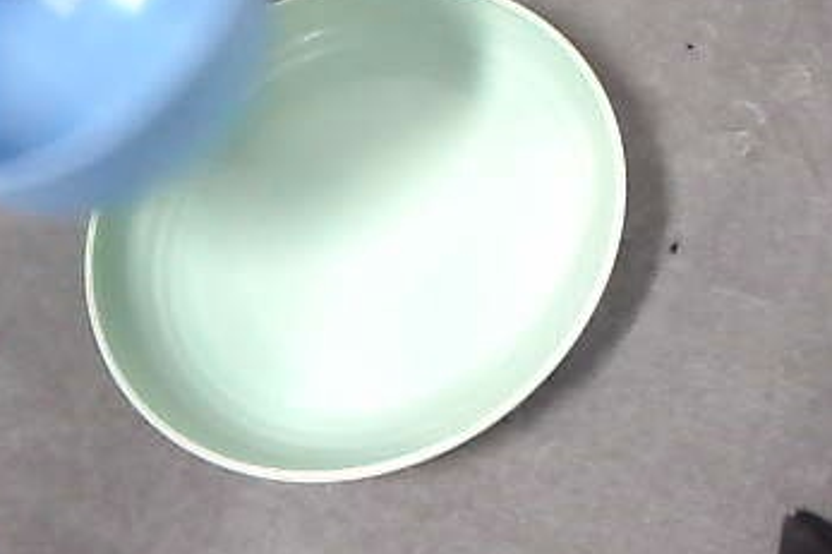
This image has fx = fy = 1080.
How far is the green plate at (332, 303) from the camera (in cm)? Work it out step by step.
Physical span ≈ 19.5 cm
Opposite edges: (190, 450), (552, 27)
Apparent span = √((552 − 190)² + (450 − 27)²) = 557 px
Distance = focal length × physical span ÷ apparent span = 1080 × 19.5 ÷ 557 = 37.8 cm
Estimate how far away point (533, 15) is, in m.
0.391
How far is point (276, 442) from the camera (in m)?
0.369
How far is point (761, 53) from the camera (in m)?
0.390
